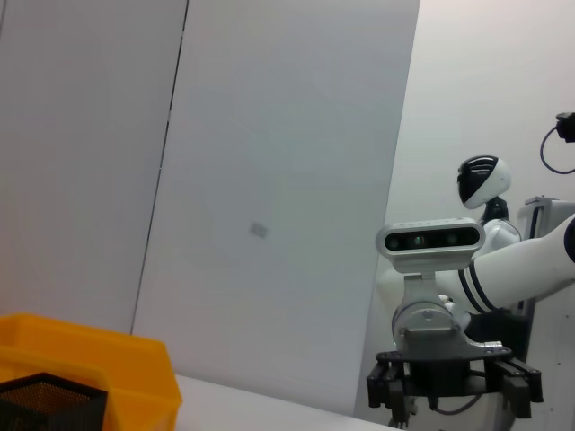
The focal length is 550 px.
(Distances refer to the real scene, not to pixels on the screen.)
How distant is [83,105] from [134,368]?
13.97 inches

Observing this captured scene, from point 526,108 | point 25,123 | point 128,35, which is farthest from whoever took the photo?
point 526,108

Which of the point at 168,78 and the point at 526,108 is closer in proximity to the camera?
the point at 168,78

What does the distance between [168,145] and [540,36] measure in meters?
2.04

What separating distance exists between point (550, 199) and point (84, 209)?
1764mm

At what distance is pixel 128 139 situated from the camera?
33.72 inches

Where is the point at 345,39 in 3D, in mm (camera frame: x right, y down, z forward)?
(105, -293, 905)

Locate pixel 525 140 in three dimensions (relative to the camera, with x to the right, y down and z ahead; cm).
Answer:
(105.1, -33.5, 238.5)

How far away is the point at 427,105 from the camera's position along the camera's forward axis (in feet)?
8.15

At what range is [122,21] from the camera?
0.80 m

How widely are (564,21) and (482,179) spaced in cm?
91.4

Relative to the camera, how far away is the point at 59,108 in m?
0.69

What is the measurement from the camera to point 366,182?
88.4 centimetres

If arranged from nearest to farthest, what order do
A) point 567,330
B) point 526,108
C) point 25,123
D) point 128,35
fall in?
point 25,123
point 128,35
point 567,330
point 526,108

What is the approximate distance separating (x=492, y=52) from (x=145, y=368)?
2.28 metres

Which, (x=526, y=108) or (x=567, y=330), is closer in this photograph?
(x=567, y=330)

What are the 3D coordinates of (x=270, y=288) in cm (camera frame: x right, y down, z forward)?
(-1.8, 11.8, 90.9)

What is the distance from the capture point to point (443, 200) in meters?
2.45

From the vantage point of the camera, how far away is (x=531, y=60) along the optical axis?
238.8cm

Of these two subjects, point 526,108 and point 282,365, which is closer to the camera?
point 282,365

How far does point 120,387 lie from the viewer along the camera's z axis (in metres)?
0.62

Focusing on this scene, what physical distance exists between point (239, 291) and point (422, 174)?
1.75 metres

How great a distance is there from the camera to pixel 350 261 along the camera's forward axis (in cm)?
88.1
